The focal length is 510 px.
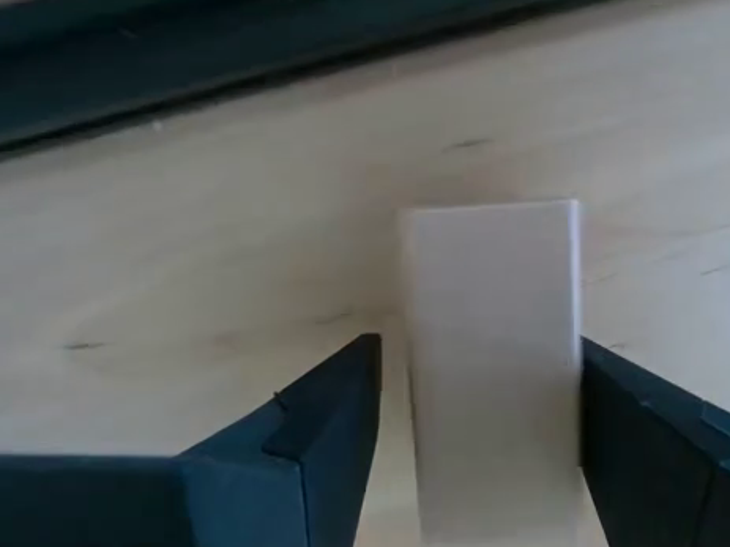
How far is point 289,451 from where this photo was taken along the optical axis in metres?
0.063

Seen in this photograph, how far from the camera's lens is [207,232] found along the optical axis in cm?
13.1

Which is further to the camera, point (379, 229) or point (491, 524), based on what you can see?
point (379, 229)

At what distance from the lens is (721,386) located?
0.410ft

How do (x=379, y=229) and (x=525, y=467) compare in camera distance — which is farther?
(x=379, y=229)

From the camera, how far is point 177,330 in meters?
0.134

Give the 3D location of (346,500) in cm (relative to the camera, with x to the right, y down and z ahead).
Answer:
(-0.3, 3.6, 8.2)

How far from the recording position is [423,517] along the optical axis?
0.094 m

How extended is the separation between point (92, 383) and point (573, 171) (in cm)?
13.3

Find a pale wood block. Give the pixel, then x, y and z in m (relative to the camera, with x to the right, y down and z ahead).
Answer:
[494,271], at (0.022, 0.000, 0.085)

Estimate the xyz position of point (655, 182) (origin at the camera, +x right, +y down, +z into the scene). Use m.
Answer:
(0.073, -0.023, 0.121)

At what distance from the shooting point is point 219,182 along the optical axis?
5.09 inches

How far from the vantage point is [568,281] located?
0.084 m

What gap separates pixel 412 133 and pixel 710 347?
0.095m

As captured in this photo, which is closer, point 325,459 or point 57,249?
point 325,459

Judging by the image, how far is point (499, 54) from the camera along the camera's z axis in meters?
0.120

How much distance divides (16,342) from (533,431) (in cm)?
12.8
